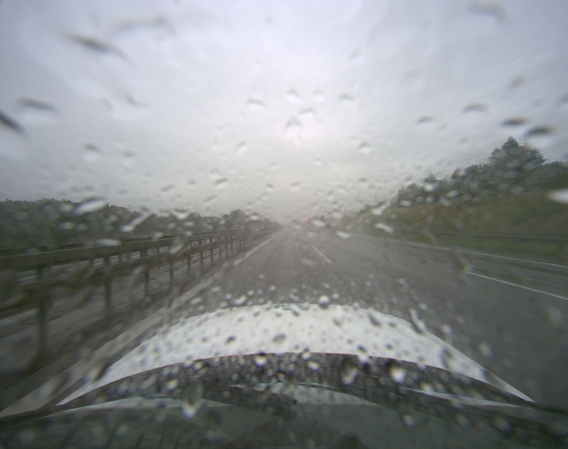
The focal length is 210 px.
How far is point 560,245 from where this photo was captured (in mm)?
11392

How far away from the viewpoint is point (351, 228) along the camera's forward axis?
113ft

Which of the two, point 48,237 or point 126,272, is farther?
point 48,237

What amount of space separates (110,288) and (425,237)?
863 inches

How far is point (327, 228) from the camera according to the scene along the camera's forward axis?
35.2 metres

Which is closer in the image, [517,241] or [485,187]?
[517,241]

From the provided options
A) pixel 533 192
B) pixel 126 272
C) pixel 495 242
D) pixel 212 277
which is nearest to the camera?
pixel 126 272

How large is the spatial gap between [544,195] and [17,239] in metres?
49.5

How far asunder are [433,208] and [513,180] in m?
10.2

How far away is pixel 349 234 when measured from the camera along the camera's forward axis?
3446 cm

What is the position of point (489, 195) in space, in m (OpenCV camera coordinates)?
(20.24, -2.80, 21.39)

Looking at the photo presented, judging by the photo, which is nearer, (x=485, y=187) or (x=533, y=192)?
(x=533, y=192)

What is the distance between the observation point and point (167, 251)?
7.61 metres

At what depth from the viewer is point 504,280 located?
208 inches

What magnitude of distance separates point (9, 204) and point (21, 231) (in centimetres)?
394

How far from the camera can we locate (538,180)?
66.8m

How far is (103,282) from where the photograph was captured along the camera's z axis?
488 centimetres

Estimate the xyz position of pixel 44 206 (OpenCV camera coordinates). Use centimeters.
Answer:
(-3091, -213, 2699)

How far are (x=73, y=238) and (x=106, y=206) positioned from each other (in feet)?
25.6

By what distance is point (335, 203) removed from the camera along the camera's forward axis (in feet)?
116

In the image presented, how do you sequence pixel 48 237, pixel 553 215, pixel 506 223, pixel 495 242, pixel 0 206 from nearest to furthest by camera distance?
pixel 495 242 < pixel 553 215 < pixel 506 223 < pixel 0 206 < pixel 48 237

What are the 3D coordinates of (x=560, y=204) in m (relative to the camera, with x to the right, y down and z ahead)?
(19.39, -1.34, 15.12)

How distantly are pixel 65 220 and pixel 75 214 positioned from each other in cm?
202
